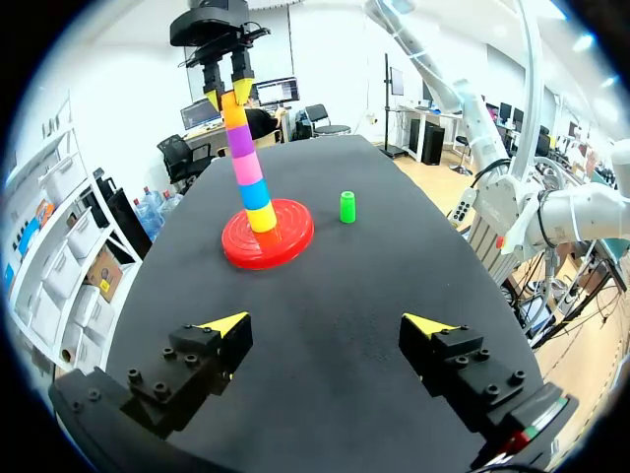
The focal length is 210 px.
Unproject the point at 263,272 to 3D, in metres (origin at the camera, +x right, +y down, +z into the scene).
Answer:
(-0.094, 0.048, 0.306)

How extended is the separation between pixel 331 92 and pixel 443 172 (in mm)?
2128

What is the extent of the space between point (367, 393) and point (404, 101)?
3699mm

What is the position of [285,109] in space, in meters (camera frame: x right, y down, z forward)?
(-0.563, -1.902, 2.550)

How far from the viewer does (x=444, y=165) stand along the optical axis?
2550mm

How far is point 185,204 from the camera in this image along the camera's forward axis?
515 millimetres

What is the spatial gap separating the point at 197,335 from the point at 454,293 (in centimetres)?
29.8

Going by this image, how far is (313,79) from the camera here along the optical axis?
2.55 meters

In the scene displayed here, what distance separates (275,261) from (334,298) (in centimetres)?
10.8

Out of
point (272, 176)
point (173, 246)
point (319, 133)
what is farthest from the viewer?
point (319, 133)

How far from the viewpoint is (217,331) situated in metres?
0.07

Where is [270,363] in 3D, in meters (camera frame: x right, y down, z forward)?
(-0.062, 0.139, 0.202)

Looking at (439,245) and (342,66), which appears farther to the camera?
(342,66)

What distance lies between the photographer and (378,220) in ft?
1.25

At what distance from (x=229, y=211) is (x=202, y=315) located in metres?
0.28

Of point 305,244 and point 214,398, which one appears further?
point 305,244

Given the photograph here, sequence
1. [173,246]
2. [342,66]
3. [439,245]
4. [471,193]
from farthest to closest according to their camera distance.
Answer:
[342,66]
[471,193]
[173,246]
[439,245]

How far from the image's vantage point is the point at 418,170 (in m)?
2.39

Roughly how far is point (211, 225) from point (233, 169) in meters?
0.34

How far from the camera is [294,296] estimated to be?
0.890 feet

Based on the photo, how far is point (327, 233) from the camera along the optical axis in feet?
1.19

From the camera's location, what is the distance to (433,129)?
217.7 cm

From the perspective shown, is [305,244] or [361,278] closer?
[361,278]
